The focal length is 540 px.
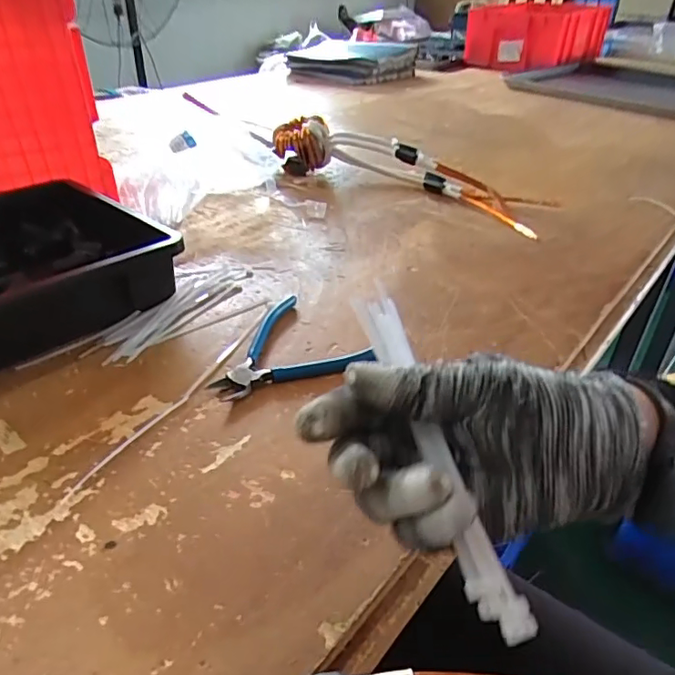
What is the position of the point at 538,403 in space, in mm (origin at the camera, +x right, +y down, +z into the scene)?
(81, 27, 218)

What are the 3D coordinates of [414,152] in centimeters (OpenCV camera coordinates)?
(10.3, -24.3, 73.9)

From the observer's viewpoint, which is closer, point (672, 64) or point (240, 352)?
point (240, 352)

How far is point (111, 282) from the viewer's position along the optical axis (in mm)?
467

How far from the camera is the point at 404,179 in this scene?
2.581 ft

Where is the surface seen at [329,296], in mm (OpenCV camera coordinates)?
(-8, -39, 539)

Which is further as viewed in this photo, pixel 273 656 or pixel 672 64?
pixel 672 64

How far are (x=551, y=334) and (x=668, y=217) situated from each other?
1.199 feet

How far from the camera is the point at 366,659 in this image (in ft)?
0.868

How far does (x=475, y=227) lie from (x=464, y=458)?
1.643 feet

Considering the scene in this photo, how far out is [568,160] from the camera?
0.912 meters

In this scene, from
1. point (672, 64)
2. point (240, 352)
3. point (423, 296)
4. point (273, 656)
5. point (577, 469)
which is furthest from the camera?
point (672, 64)

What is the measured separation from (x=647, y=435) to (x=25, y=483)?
0.354 metres

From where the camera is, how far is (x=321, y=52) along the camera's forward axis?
57.41 inches

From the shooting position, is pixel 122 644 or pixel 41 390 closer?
pixel 122 644

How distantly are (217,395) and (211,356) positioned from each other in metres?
0.054

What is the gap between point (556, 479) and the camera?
0.722 ft

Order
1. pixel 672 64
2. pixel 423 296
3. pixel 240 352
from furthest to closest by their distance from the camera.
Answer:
pixel 672 64 → pixel 423 296 → pixel 240 352

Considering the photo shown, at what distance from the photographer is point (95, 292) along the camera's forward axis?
1.511 feet

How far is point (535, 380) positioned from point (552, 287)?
361mm

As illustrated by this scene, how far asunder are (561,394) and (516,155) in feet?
2.583

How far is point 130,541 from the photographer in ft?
0.997

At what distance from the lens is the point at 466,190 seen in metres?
0.751
